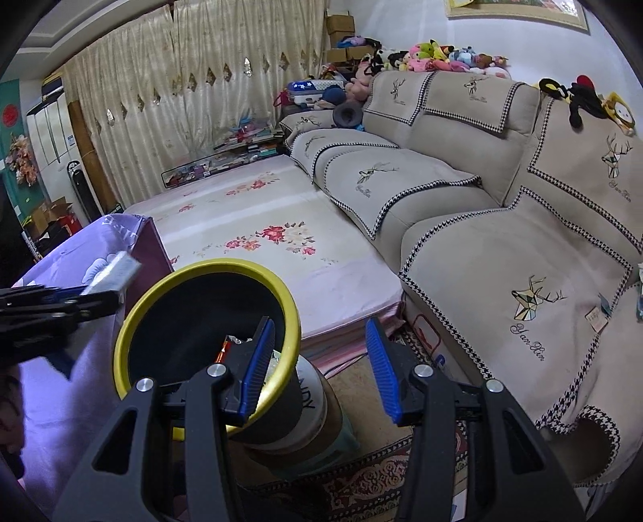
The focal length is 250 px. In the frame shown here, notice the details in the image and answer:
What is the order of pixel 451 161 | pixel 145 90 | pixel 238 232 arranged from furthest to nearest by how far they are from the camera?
pixel 145 90, pixel 238 232, pixel 451 161

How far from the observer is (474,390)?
0.066 meters

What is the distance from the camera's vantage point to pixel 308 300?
2.751 ft

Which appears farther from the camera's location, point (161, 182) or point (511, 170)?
point (161, 182)

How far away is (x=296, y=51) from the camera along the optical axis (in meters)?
1.878

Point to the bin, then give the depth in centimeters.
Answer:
(224, 266), 30.4 centimeters

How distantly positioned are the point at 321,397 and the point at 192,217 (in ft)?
4.802

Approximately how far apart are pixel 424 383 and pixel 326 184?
50.03 inches

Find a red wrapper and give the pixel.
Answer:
(226, 347)

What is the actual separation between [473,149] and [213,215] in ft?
4.917

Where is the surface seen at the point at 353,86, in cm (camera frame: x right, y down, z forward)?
(28.7, -152.1, 172.0)

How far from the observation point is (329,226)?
1177mm

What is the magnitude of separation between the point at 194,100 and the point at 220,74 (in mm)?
385

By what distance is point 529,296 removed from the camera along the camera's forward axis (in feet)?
1.356

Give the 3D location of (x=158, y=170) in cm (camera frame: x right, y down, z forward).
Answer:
(-176.7, -101.0, 214.7)

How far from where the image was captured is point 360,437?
2.101 feet

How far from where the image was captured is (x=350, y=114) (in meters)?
1.690

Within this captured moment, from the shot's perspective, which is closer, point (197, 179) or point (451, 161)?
point (451, 161)

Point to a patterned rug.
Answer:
(381, 477)

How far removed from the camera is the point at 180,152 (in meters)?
2.210
